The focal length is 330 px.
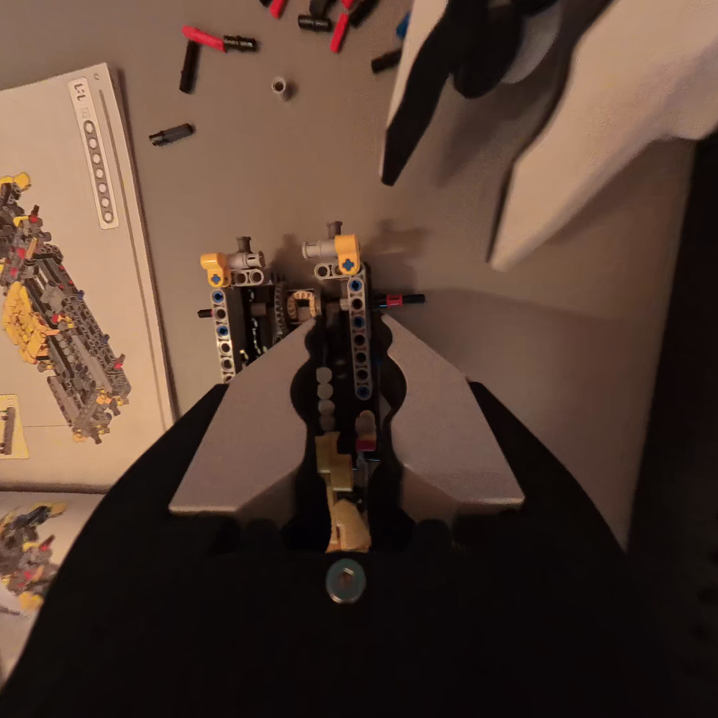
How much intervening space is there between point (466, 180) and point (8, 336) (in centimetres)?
30.4

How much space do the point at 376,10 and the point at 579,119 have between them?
15.0 centimetres

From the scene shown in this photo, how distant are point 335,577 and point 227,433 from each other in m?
0.041

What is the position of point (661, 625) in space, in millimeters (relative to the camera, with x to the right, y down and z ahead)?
(154, 136, 178)

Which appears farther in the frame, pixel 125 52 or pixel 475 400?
pixel 125 52

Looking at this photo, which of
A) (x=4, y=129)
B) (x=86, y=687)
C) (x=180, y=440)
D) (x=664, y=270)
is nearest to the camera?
(x=86, y=687)

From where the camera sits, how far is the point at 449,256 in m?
0.175

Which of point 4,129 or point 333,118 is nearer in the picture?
point 333,118

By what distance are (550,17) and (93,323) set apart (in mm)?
273

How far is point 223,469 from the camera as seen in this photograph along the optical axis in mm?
70

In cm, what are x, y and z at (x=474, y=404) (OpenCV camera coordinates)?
(3.0, 1.2, 8.8)

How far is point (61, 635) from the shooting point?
0.157 feet

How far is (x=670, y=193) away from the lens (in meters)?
0.156

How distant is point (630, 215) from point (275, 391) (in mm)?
184

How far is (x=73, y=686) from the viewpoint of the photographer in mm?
41

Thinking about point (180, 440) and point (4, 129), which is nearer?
point (180, 440)

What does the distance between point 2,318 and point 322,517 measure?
0.252 meters

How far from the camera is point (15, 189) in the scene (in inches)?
7.79

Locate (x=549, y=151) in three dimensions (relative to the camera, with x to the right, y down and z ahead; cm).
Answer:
(4.4, -4.9, 7.7)

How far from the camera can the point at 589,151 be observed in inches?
2.92

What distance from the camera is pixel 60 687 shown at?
0.042 metres

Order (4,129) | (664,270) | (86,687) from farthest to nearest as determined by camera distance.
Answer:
(4,129) > (664,270) > (86,687)

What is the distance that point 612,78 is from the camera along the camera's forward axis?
6.7 cm
